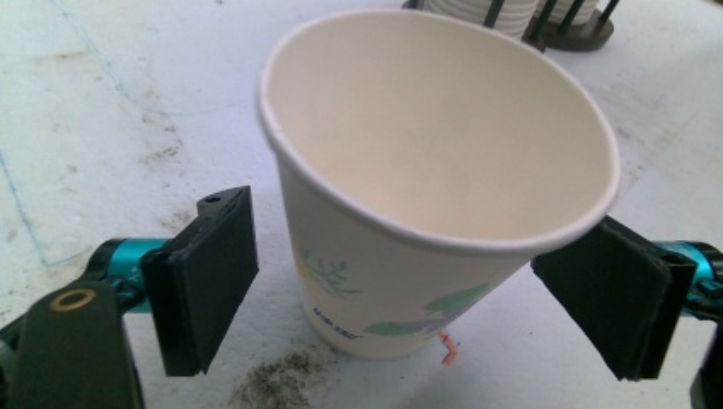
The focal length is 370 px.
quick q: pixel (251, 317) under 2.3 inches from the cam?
No
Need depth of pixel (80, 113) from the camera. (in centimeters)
16.5 centimeters
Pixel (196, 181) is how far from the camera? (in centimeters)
14.8 centimeters
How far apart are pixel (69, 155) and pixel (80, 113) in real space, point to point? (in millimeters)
29 millimeters
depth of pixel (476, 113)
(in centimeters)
10.1 centimeters
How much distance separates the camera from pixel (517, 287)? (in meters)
0.137 meters
